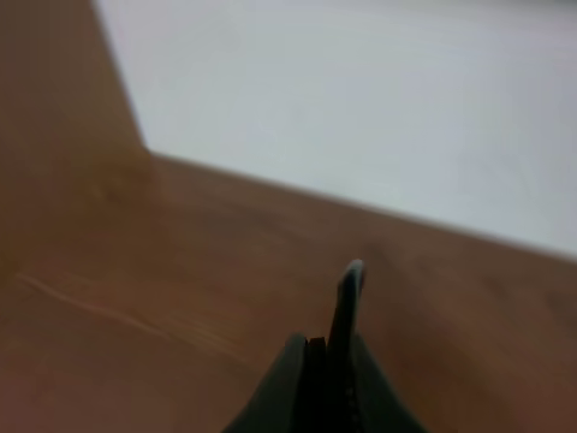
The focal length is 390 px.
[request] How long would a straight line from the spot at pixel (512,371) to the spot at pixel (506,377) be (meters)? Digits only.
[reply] 0.013
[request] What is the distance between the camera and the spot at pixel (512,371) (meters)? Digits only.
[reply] 0.486
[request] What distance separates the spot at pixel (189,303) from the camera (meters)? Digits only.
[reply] 0.585
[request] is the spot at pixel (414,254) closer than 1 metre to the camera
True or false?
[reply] True
